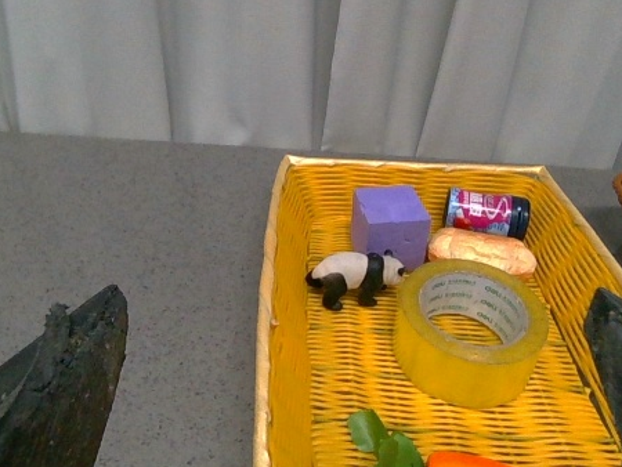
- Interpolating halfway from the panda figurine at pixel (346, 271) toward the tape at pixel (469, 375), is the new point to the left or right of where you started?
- right
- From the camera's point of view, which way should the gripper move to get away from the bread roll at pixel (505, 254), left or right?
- left
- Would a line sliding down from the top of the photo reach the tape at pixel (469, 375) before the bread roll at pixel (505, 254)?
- no
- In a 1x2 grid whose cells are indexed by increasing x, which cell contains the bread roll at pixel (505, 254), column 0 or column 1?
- column 1
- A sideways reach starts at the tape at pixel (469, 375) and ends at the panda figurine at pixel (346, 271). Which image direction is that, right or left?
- left
